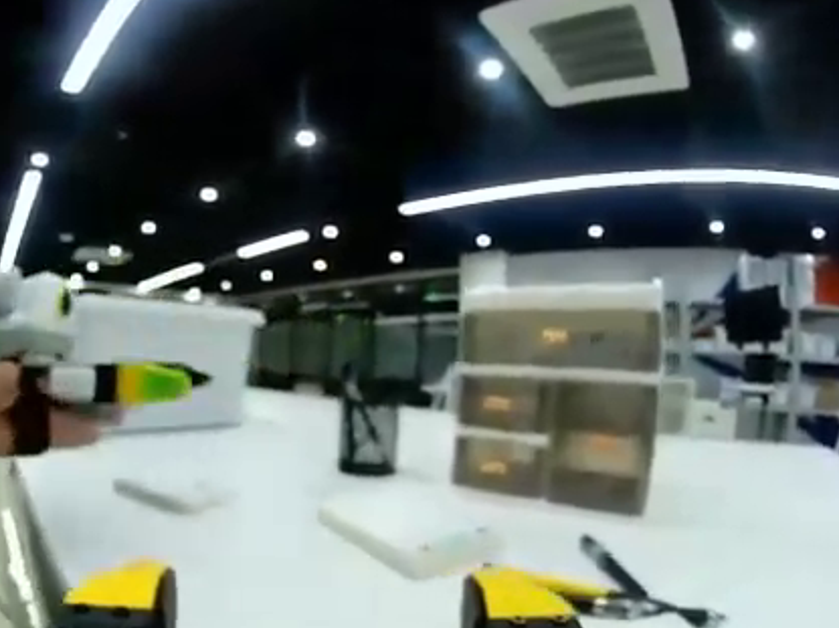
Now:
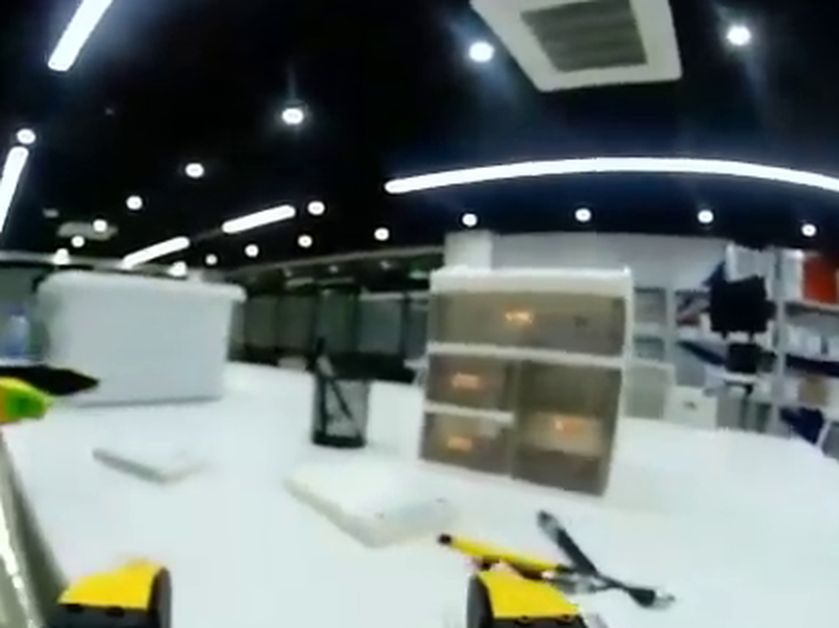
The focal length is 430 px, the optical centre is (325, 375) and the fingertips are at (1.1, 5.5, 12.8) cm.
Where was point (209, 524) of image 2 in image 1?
[237, 558]
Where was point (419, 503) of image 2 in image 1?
[460, 533]
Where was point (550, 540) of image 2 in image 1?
[596, 565]
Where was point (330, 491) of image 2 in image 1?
[363, 521]
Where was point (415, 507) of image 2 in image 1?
[457, 537]
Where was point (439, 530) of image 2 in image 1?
[483, 559]
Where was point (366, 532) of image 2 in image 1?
[407, 563]
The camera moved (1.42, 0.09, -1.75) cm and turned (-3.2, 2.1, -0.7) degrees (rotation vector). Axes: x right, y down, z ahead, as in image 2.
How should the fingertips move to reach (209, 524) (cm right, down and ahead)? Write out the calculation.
Match in image 1: (237, 558)
Lens distortion: too large to triangulate
Estimated depth ≈ 30.6 cm
Right of the camera ≈ -8.9 cm
Down from the camera ≈ 11.3 cm
From the fingertips = (right, down, depth) - fingertips = (-8.9, 11.3, 30.6) - (1.1, 5.5, 12.8) = (-10.0, 5.8, 17.8) cm
Between the fingers? no
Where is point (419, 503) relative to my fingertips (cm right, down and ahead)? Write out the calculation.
Match in image 1: (460, 533)
Lens distortion: too large to triangulate
Estimated depth ≈ 32.8 cm
Right of the camera ≈ 7.5 cm
Down from the camera ≈ 10.3 cm
From the fingertips = (right, down, depth) - fingertips = (7.5, 10.3, 32.8) - (1.1, 5.5, 12.8) = (6.4, 4.8, 20.0) cm
Between the fingers? no
